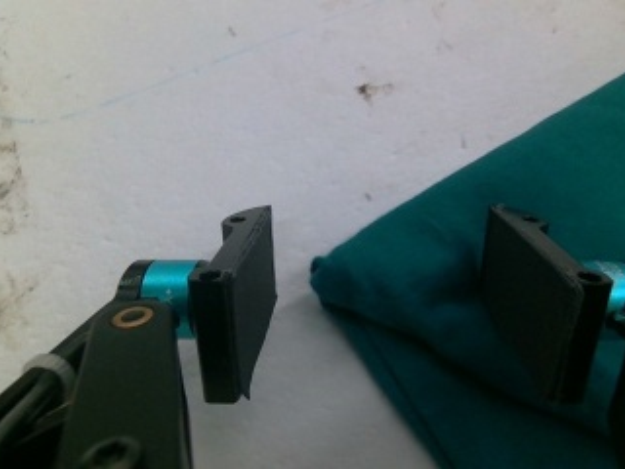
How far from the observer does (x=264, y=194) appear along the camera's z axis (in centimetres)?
12.9

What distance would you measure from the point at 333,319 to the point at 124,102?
0.103m

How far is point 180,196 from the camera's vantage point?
5.09 inches

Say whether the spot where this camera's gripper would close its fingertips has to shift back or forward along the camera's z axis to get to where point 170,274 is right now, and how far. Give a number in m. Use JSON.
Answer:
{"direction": "back", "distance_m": 0.030}

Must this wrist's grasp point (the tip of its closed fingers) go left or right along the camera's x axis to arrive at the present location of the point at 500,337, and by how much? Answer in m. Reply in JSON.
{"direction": "right", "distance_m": 0.023}

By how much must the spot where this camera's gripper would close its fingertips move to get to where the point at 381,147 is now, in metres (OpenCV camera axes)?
(0.005, -0.030, 0.026)

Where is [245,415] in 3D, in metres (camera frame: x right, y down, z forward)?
(-0.016, 0.042, 0.101)

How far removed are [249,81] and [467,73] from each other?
0.080 metres

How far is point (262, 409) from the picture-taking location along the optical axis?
10.1 cm

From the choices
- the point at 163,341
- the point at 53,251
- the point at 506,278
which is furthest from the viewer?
the point at 53,251

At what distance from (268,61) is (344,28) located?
34 millimetres

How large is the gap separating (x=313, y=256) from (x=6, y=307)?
80mm

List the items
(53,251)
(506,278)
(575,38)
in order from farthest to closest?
(575,38) > (53,251) > (506,278)

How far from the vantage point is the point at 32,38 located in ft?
0.537

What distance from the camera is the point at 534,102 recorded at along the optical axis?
0.145 m

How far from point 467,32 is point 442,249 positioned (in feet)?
0.355

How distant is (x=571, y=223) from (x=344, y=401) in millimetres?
73

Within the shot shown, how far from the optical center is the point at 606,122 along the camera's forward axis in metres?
0.133

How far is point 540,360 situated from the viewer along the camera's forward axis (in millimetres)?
76

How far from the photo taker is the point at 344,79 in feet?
0.496

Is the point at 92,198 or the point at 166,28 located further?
the point at 166,28

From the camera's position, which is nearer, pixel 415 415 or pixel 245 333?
pixel 245 333

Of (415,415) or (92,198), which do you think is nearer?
(415,415)

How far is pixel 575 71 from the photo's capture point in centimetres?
15.2

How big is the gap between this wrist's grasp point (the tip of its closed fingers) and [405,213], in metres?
0.017

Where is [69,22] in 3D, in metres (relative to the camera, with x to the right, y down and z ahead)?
(-0.093, -0.081, 0.168)

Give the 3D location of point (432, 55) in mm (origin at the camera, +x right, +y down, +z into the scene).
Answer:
(45, -67, 156)
